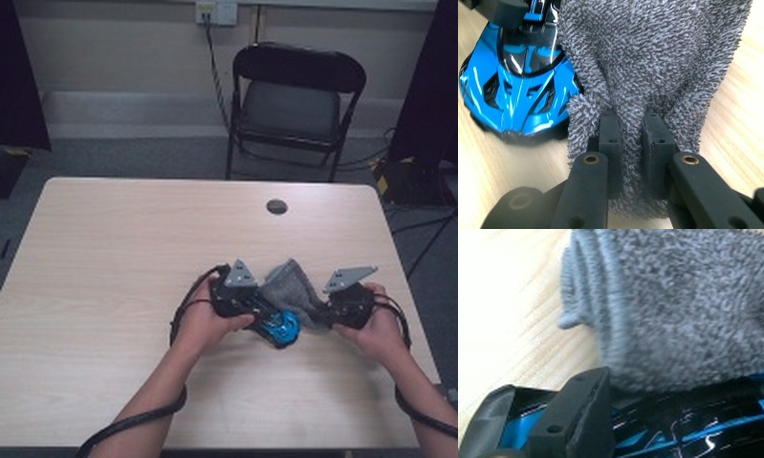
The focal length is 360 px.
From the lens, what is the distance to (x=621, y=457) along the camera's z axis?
0.089 meters

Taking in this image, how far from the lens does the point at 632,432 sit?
9.3 cm

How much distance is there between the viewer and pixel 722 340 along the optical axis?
0.333 feet

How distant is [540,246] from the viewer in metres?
0.223

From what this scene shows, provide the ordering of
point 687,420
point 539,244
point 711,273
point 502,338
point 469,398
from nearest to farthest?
point 687,420, point 711,273, point 469,398, point 502,338, point 539,244

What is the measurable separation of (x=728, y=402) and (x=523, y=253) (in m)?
0.161

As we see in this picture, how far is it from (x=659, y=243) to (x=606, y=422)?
71 mm

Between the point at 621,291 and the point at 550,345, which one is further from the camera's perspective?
the point at 550,345

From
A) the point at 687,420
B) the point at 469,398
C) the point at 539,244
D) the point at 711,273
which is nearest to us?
the point at 687,420

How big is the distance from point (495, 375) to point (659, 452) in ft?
0.320

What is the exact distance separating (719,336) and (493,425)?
2.57 inches

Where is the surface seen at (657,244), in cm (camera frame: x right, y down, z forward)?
(1.7, -3.4, 12.8)

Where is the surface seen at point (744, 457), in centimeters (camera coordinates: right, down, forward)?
(3.3, 2.8, 8.4)

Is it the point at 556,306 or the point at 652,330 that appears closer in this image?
the point at 652,330

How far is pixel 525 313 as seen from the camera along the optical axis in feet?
0.614

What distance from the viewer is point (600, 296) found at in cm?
11.0

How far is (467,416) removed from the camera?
0.495 ft

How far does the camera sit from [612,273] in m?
0.106

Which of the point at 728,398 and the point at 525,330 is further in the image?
the point at 525,330

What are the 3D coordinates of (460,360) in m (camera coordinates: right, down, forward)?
(-0.064, 0.008, 0.171)

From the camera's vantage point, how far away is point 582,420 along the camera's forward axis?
0.073 m

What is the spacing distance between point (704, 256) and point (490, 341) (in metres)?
0.104

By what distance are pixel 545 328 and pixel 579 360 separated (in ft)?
0.085
